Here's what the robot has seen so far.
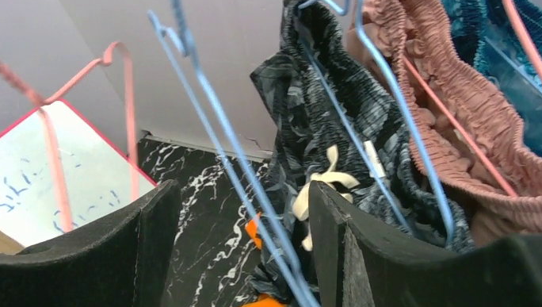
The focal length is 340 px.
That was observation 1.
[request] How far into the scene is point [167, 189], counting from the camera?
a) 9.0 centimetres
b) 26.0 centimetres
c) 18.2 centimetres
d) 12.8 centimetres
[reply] d
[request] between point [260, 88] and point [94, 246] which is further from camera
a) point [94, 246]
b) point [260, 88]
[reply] b
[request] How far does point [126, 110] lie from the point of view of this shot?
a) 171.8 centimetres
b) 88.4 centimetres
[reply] b
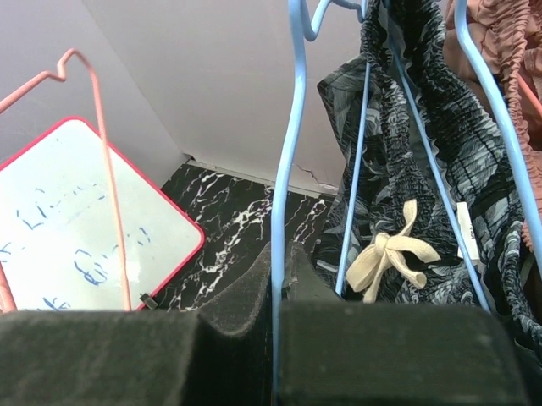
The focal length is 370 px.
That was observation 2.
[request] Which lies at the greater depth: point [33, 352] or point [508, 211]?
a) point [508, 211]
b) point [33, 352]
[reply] a
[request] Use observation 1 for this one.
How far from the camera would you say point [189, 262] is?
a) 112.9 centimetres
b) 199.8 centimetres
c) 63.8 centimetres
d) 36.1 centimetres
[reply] c
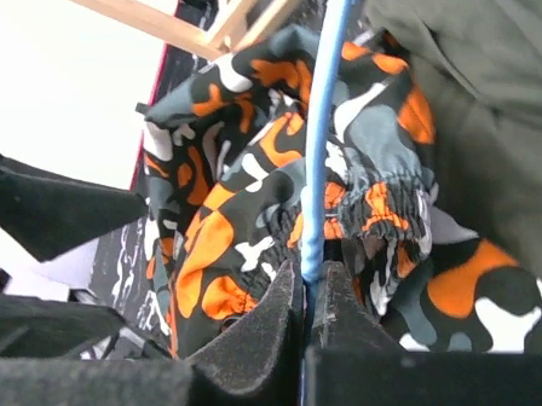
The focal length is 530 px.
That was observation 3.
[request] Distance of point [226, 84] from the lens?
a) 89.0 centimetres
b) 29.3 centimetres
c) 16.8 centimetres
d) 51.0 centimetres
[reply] b
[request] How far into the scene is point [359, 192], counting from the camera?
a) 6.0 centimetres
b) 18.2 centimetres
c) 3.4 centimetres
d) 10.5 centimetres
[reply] b
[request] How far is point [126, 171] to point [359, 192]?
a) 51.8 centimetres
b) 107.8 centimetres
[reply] a
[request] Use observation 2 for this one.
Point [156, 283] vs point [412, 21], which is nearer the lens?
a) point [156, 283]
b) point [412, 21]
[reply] b
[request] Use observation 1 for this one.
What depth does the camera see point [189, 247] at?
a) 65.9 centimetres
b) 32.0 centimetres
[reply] a
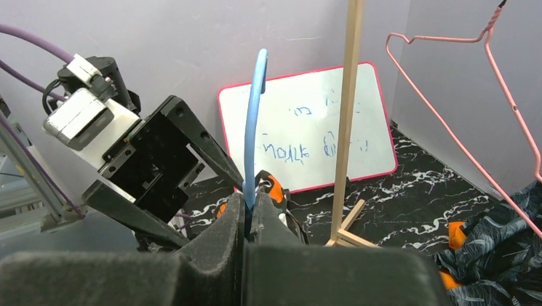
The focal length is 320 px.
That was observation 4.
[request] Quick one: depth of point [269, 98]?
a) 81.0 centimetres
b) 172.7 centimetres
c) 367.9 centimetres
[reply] a
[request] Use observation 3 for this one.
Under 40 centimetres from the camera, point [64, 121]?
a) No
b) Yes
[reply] a
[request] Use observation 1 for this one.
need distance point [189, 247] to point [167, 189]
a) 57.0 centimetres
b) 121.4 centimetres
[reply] a
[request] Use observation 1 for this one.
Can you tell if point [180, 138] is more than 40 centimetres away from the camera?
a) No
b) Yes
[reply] b
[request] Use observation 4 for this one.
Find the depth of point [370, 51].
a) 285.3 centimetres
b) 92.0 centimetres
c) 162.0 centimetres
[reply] b
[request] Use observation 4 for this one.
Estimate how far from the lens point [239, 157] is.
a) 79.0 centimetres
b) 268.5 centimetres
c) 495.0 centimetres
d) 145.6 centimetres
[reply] a
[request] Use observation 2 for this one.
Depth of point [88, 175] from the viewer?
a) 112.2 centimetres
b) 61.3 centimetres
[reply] b
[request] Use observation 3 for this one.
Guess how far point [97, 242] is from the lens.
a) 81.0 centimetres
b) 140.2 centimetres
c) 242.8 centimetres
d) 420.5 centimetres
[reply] a
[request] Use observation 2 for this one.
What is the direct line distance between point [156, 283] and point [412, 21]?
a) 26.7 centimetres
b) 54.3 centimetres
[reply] b
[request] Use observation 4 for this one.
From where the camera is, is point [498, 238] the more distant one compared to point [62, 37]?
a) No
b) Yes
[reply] a
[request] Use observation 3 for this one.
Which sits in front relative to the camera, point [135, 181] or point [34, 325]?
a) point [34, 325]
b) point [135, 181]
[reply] a
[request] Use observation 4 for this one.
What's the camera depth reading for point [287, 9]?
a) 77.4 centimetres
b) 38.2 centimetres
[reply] a
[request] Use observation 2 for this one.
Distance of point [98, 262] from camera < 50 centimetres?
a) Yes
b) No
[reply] b
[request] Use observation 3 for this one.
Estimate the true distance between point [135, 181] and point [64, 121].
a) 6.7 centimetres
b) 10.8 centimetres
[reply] b
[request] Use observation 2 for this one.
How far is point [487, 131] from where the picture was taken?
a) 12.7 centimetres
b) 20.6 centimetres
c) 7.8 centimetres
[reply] b
